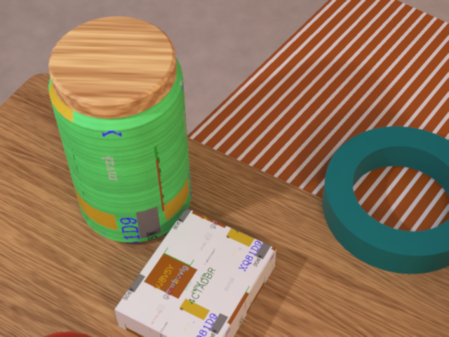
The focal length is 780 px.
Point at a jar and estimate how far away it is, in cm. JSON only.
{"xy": [123, 126], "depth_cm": 46.1}
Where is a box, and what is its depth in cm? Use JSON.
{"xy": [196, 281], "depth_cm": 51.4}
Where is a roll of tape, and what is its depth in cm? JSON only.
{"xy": [363, 228], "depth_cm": 54.0}
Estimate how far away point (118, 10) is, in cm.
204.6
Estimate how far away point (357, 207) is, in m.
0.551
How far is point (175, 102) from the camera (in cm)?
47.6
